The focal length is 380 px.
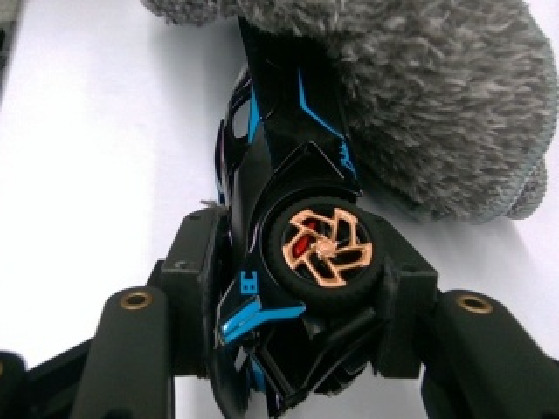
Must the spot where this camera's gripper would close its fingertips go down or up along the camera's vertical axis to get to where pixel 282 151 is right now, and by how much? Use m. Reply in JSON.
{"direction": "up", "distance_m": 0.020}

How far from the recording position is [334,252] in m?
0.076

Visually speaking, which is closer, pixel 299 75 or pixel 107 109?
pixel 299 75

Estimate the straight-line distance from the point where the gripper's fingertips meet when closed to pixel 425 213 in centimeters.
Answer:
7.4

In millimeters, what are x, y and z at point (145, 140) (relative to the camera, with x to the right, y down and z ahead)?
(-60, -31, 165)

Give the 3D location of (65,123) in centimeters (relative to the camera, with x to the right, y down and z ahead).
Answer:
(-9.9, -4.0, 16.6)

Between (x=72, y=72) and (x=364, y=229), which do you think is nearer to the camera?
(x=364, y=229)

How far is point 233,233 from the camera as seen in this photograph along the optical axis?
0.294ft

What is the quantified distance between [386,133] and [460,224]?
5.7cm

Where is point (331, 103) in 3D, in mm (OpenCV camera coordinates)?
(13, -26, 96)

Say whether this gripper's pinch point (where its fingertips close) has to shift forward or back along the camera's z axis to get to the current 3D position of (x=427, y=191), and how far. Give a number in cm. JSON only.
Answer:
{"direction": "forward", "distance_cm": 2.7}

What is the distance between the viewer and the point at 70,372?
56 mm

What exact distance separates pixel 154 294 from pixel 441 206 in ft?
0.371

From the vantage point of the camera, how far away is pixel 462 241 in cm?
15.7

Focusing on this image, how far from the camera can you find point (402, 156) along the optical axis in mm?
136

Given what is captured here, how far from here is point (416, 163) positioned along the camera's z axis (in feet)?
0.440

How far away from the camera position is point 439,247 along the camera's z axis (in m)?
0.155

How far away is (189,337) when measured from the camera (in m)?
0.070

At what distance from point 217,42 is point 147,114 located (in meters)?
0.061

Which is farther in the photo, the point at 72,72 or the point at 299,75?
the point at 72,72

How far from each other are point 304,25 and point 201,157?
3.19 inches

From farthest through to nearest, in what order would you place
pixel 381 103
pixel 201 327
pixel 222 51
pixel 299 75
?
pixel 222 51 → pixel 381 103 → pixel 299 75 → pixel 201 327

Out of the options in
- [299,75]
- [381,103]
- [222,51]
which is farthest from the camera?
[222,51]

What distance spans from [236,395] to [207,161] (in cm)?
10.3

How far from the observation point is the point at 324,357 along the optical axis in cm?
7.3

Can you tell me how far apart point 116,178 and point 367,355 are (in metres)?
0.123

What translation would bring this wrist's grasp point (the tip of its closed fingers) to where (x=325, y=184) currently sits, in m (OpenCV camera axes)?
(0.012, -0.012, -0.028)
